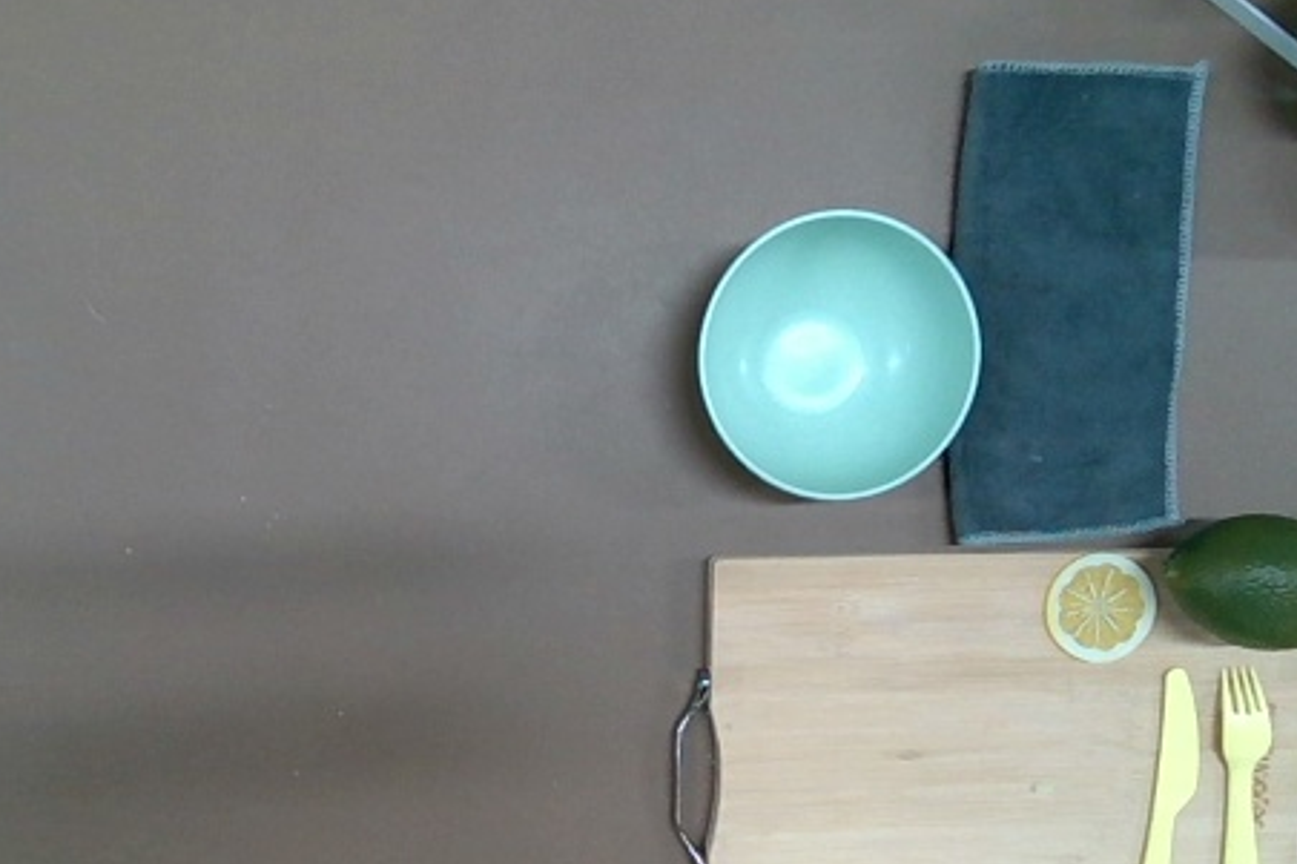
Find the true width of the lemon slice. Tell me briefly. 58 millimetres, roughly.
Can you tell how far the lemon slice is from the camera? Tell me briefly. That's 575 millimetres.
